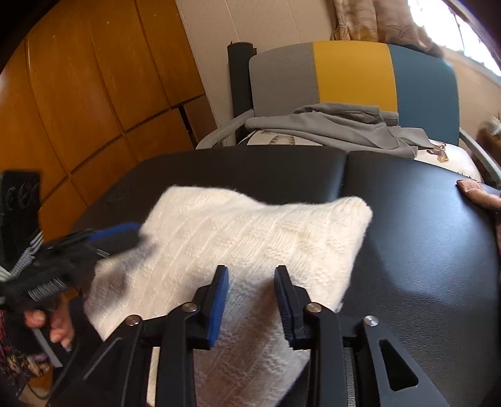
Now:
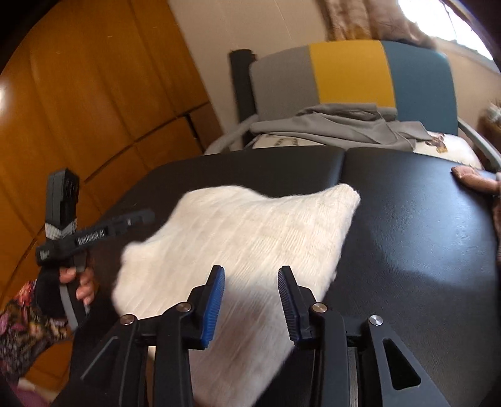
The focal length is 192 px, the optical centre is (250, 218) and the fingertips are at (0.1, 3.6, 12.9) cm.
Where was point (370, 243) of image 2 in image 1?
[377, 262]
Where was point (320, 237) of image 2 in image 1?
[332, 262]
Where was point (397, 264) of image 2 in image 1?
[402, 283]
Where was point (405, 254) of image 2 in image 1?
[410, 272]
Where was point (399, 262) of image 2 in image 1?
[403, 281]
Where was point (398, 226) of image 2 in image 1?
[403, 242]
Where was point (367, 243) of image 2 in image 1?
[374, 262]
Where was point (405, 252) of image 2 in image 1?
[410, 271]
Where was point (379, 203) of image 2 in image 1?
[386, 216]
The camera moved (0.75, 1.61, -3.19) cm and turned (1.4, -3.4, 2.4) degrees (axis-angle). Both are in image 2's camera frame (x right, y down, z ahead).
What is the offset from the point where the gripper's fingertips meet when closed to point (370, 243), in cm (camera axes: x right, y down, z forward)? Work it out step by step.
Same point in image 1: (377, 262)
Lens distortion: too large to triangulate
Depth ≈ 21.4 cm
Right of the camera ≈ 15.7 cm
Down from the camera ≈ 3.2 cm
From the fingertips = (right, down, depth) - fingertips = (15.7, 3.2, 21.4) - (0.1, 3.6, 12.9) = (15.6, -0.4, 8.5) cm
Between the fingers? no
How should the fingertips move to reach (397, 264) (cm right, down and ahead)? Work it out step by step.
Same point in image 1: (402, 283)
Lens distortion: too large to triangulate
Depth ≈ 17.8 cm
Right of the camera ≈ 17.9 cm
Down from the camera ≈ 5.5 cm
From the fingertips = (right, down, depth) - fingertips = (17.9, 5.5, 17.8) - (0.1, 3.6, 12.9) = (17.8, 1.9, 4.9) cm
Between the fingers? no
